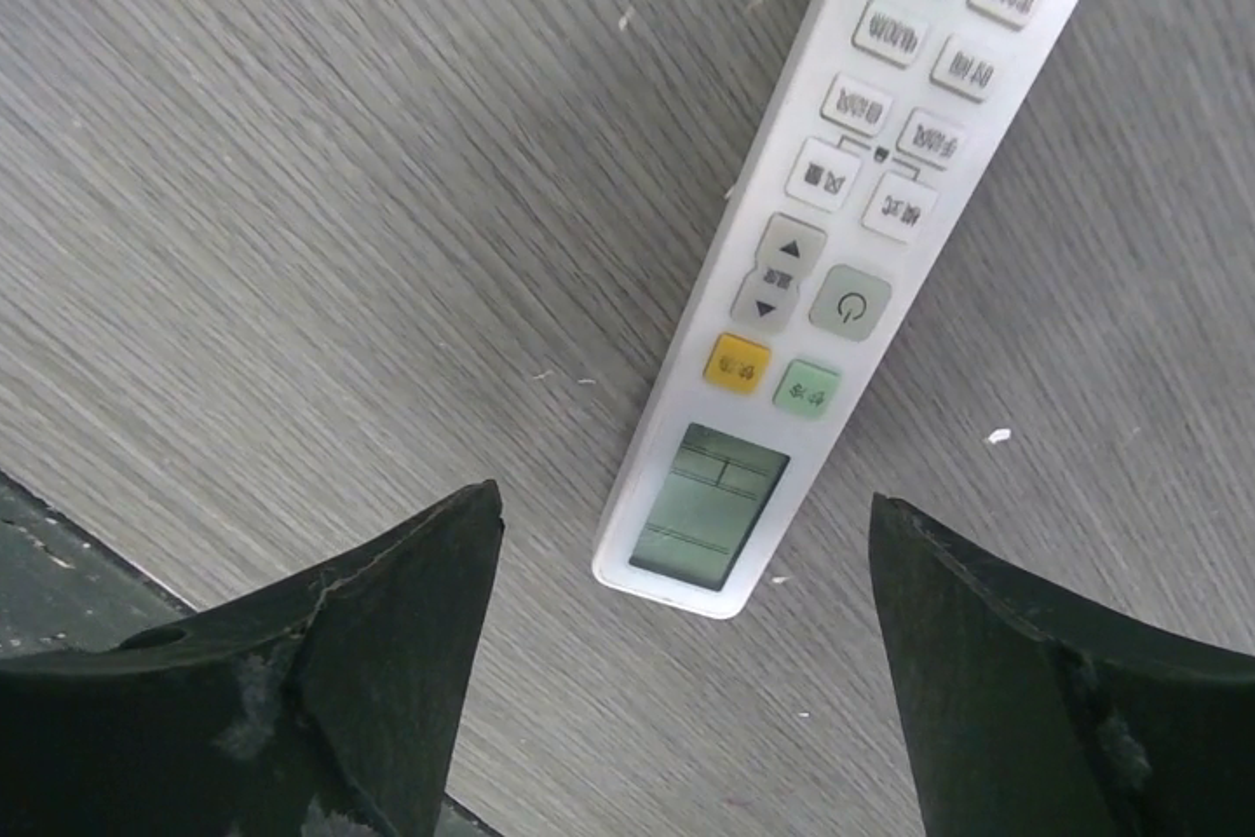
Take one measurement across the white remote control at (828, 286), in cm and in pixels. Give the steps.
True size ≈ 3.6 cm
Endpoints: (720, 227), (899, 325)
Size in the image = √((899 - 720)² + (325 - 227)²) = 204 px
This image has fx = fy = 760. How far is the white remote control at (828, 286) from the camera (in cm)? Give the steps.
Depth = focal length × true size / size in the image = 760 × 3.6 / 204 = 13.4 cm
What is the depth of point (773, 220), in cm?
12.5
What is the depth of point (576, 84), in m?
0.134
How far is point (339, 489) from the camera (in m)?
0.176
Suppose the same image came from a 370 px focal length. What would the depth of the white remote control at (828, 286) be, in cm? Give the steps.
Depth = focal length × true size / size in the image = 370 × 3.6 / 204 = 6.5 cm
